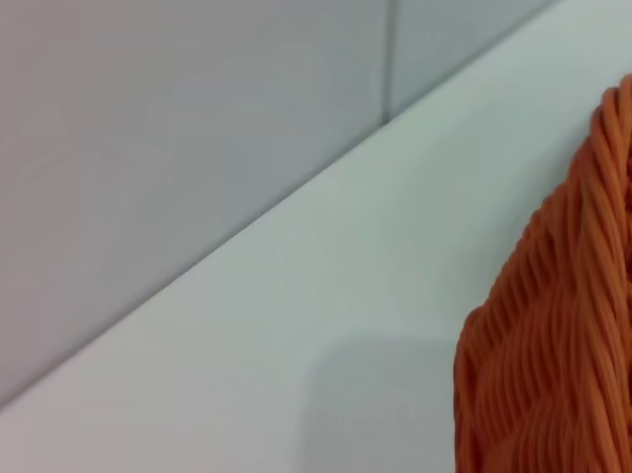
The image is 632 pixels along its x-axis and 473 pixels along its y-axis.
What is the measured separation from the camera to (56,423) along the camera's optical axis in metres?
0.463

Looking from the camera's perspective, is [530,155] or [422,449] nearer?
[422,449]

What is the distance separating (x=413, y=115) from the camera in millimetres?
581

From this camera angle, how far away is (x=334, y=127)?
530 mm

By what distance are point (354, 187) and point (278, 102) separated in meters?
0.099

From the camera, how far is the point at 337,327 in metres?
0.485

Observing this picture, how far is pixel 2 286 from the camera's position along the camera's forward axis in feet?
1.332

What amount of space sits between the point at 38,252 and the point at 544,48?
0.383 metres

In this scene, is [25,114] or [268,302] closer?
[25,114]

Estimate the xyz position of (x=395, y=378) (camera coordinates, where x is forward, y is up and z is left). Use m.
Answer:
(0.463, -0.075, -0.042)

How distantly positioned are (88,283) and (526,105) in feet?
1.009

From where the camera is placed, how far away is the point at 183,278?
0.511m

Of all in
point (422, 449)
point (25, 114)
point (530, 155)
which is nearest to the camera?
point (25, 114)

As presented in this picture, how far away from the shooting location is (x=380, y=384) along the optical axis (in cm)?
46.2

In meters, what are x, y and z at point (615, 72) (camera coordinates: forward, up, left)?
(0.594, 0.113, -0.205)

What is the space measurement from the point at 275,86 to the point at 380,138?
0.131m

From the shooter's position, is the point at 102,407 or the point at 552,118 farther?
the point at 552,118

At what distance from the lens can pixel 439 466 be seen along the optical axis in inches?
17.00

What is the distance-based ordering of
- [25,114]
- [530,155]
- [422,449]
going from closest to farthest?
[25,114] → [422,449] → [530,155]

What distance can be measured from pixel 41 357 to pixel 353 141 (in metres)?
0.228

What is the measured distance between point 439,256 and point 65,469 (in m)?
0.230

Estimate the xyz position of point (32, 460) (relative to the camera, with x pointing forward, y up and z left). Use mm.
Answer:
(452, -112, 141)

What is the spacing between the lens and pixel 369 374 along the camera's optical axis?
46.6cm
